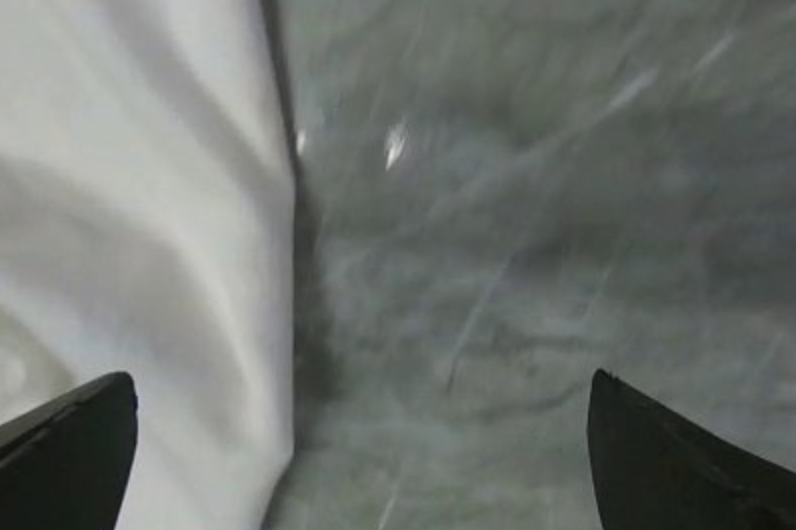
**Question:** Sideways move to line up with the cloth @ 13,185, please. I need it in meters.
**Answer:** left: 0.089m

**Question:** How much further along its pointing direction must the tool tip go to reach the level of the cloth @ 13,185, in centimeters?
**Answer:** 6.5cm

